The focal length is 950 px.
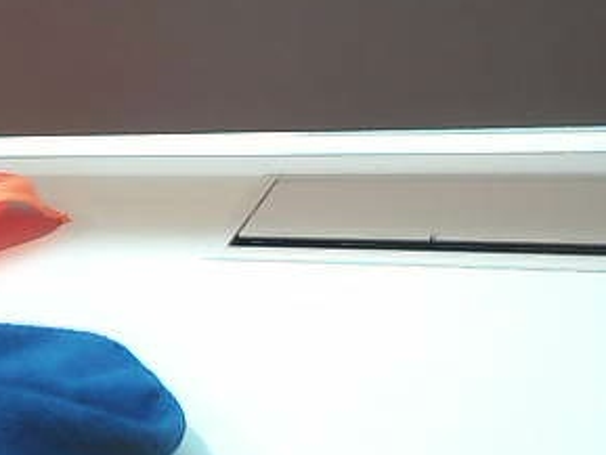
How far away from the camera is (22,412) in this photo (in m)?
0.34

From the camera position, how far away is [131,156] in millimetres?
727

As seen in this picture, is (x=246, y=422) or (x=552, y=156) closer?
(x=246, y=422)

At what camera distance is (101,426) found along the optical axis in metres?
0.35

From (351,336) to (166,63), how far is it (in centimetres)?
28.8

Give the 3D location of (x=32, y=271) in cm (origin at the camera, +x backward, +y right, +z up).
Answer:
(-57.9, -16.3, -2.6)

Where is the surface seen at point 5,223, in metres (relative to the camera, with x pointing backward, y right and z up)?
(-0.611, -0.190, 0.003)

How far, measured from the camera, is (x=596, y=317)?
1.494 ft

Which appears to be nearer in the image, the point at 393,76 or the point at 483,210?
the point at 483,210

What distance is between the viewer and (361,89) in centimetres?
63.7

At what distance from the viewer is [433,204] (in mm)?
585

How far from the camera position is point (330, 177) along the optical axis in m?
0.64

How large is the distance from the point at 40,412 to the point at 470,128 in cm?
37.9

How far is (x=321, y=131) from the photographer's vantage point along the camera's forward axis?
663 millimetres

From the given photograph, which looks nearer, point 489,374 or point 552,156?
point 489,374

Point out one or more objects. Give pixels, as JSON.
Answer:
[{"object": "cable hatch", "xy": [596, 214]}]

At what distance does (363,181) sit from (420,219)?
72 mm

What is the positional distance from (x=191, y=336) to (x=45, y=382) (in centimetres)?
10.6
